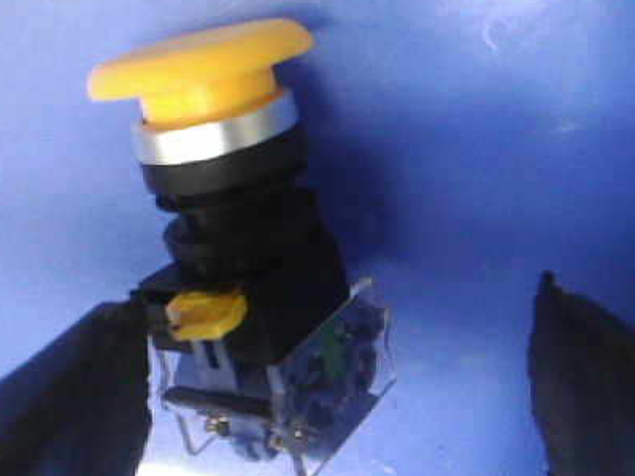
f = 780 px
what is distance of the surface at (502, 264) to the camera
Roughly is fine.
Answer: 159 millimetres, roughly.
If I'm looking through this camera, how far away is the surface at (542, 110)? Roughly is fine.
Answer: It's 146 millimetres away.
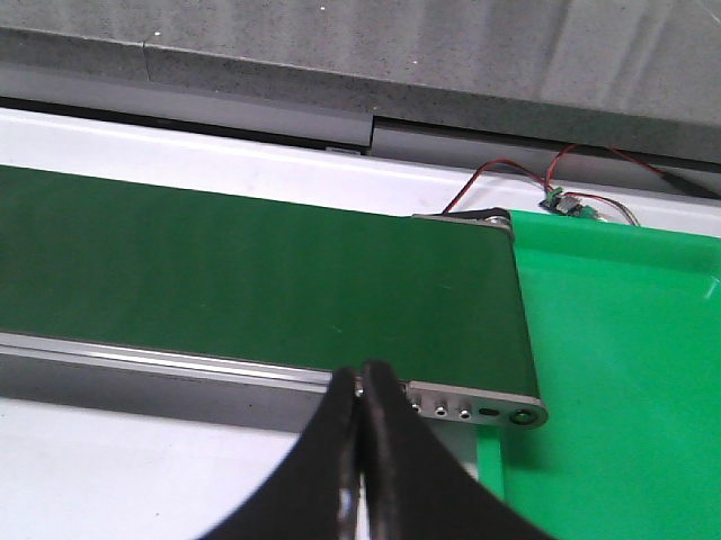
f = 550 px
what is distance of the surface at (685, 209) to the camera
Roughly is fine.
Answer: 567 millimetres, roughly.
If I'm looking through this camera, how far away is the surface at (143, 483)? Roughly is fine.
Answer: It's 321 millimetres away.
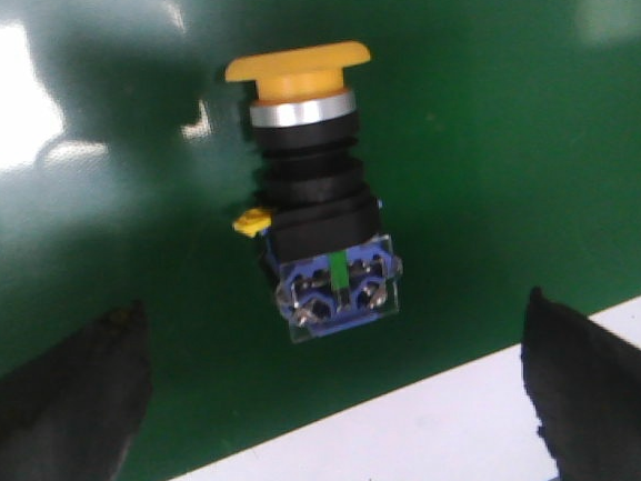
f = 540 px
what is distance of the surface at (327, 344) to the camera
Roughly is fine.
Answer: 191 millimetres, roughly.
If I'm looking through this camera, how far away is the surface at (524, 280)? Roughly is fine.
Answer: It's 199 millimetres away.
